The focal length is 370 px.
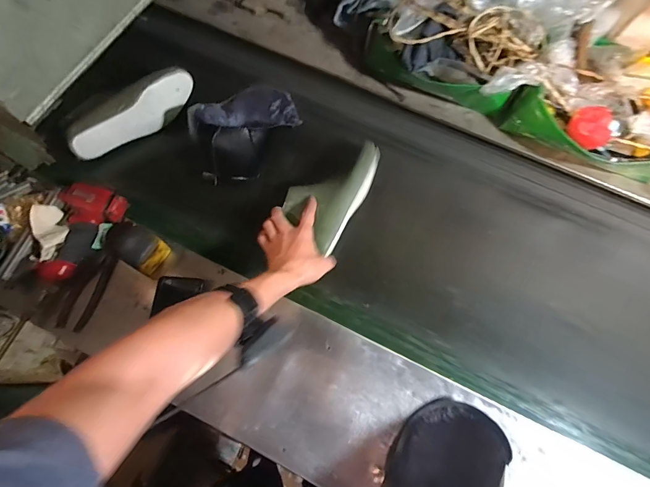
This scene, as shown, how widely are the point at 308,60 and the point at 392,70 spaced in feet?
0.62

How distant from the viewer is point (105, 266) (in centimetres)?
62.8

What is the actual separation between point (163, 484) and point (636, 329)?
1.31 m

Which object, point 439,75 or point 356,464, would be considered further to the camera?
point 439,75

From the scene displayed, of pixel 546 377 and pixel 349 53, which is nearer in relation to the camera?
pixel 546 377

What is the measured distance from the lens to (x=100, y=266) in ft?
2.07

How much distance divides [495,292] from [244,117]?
0.62 m

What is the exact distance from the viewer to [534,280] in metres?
0.74

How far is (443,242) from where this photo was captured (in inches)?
29.72

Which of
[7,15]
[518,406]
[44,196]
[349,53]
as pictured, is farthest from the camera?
[349,53]

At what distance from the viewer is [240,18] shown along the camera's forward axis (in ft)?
2.96

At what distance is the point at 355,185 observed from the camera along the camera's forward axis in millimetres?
639

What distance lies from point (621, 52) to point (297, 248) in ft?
2.37

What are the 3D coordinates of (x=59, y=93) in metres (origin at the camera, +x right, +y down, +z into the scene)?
(-0.196, -0.110, 0.274)

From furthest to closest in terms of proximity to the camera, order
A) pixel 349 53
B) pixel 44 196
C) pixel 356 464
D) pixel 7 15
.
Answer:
1. pixel 349 53
2. pixel 44 196
3. pixel 356 464
4. pixel 7 15

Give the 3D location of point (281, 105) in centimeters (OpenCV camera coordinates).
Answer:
(-9.1, -28.8, 77.9)

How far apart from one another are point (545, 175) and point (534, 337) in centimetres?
36.1

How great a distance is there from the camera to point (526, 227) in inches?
29.88

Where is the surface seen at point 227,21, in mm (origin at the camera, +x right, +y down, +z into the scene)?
(-233, -526, 882)

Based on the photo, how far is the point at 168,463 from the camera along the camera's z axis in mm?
1149

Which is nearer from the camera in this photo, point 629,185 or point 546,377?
point 546,377

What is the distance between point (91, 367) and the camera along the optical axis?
0.31 meters

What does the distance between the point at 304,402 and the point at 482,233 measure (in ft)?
1.57
